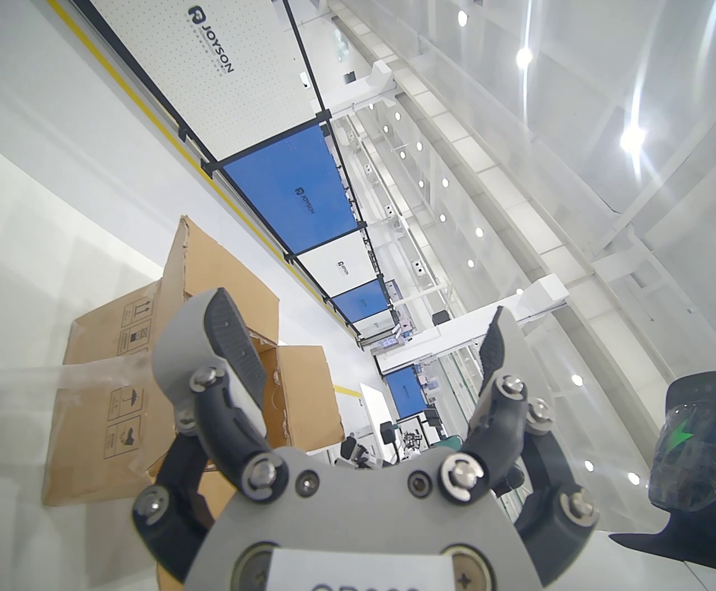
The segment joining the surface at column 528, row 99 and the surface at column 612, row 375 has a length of 5.34 metres.
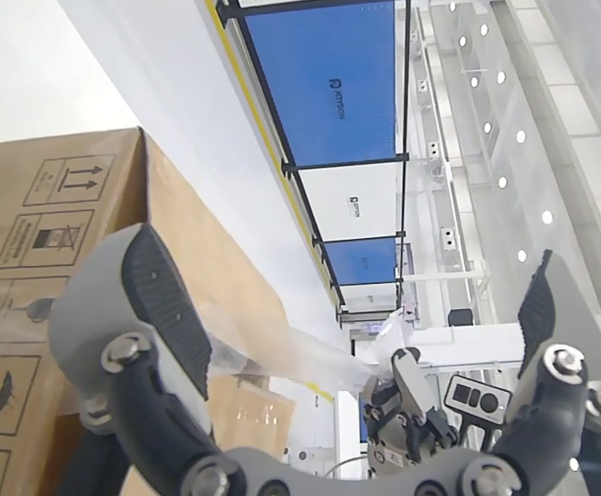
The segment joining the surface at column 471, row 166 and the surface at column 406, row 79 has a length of 5.53 metres.
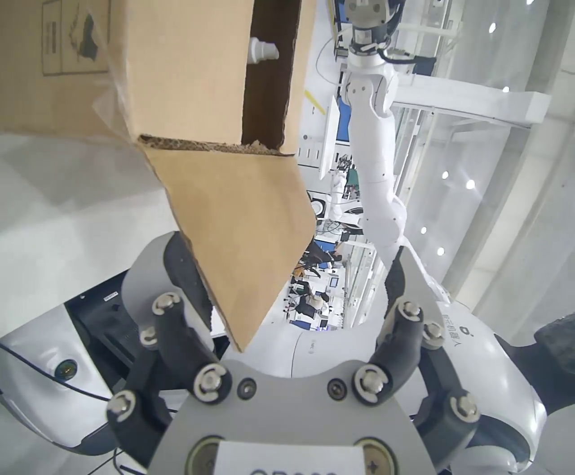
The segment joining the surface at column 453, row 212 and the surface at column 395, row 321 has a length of 7.04 metres.
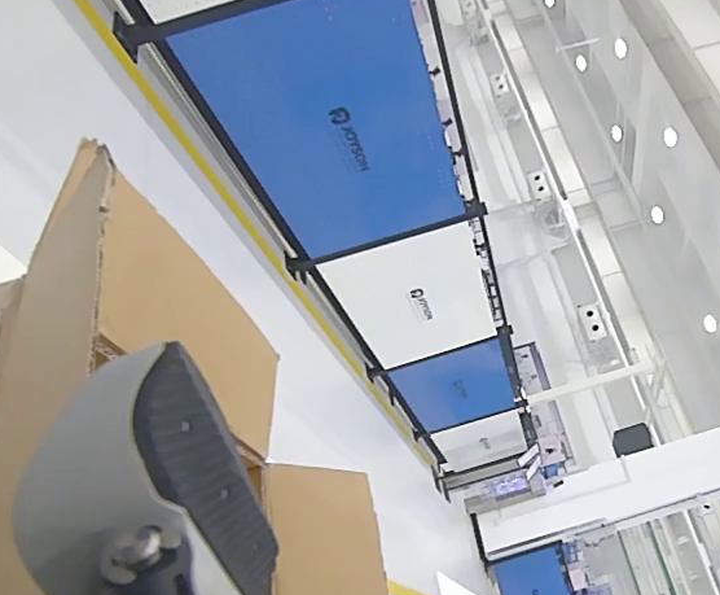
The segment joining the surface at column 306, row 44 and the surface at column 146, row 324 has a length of 2.43 metres.
